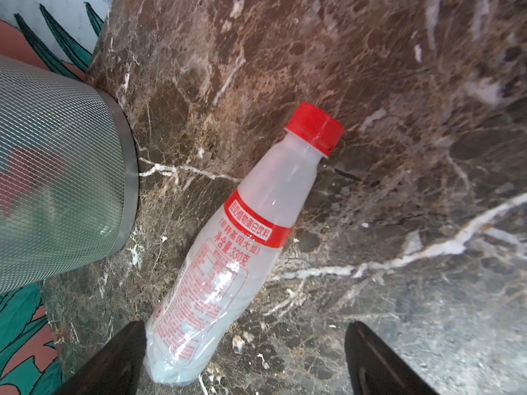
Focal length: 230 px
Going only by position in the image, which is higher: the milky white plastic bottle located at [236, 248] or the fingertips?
the milky white plastic bottle located at [236, 248]
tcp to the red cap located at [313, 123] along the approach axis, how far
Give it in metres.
approx. 0.067 m
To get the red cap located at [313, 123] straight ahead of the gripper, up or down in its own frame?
up
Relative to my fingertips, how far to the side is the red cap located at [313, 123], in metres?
0.039 m to the right
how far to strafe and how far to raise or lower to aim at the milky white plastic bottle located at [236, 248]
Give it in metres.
0.003 m to the left, 0.001 m up
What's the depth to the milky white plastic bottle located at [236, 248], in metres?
approx. 0.137 m
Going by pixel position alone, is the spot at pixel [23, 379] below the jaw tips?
yes
